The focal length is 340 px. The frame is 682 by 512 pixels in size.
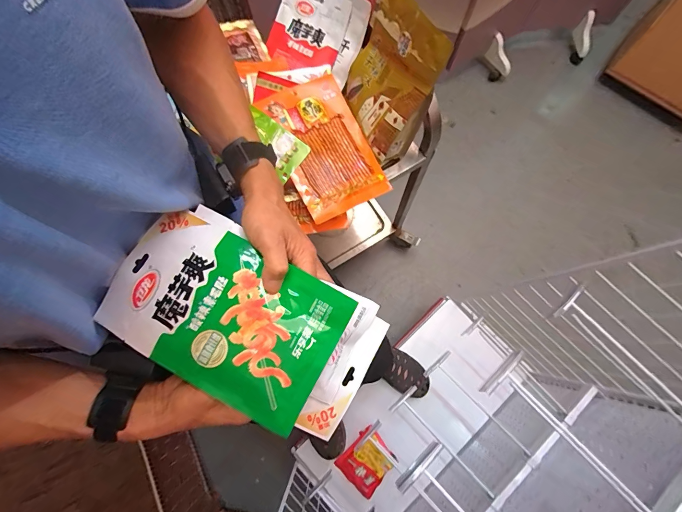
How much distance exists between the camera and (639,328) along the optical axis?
1.831ft

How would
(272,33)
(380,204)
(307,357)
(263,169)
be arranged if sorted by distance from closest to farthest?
(307,357), (263,169), (272,33), (380,204)

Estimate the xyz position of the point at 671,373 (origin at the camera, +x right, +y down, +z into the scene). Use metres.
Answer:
(0.559, 0.199, 0.572)

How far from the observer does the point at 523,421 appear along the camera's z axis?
974mm

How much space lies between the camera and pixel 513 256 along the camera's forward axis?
4.401 feet

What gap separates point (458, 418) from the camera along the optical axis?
1099 mm

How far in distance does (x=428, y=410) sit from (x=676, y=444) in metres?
0.658

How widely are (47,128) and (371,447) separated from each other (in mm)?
1115

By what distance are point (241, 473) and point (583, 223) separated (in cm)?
170.4

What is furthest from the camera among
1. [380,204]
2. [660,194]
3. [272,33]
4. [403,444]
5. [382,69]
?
[660,194]

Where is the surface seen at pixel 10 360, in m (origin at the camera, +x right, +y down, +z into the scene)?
(-0.343, 0.108, 0.351)

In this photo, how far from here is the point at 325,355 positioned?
343 millimetres

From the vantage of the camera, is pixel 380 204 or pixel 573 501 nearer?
pixel 573 501

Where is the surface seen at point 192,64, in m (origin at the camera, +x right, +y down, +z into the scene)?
(-0.163, -0.209, 0.370)

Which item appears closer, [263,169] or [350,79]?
[263,169]

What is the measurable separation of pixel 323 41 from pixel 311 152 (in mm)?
234

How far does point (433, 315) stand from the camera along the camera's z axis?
1.195 m

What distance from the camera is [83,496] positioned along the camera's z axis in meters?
0.743

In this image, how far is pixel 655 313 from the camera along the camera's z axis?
19.46 inches

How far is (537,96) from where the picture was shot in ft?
5.202

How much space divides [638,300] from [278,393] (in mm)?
537

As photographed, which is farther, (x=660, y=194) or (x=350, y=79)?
(x=660, y=194)

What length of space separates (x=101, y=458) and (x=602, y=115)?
2.190 meters
